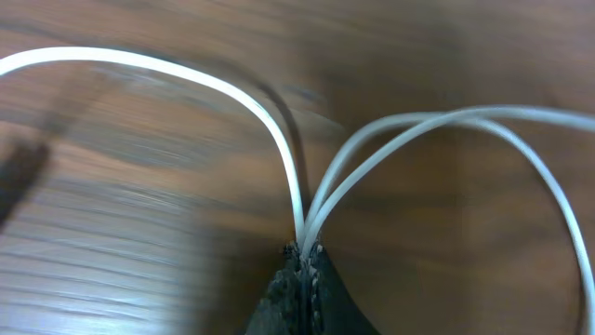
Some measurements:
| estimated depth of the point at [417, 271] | 0.104 metres |
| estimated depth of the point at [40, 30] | 0.097 metres |
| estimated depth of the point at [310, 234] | 0.100 metres |
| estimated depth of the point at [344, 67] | 0.113 metres |
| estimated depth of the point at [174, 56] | 0.103 metres |
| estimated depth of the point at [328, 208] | 0.103 metres |
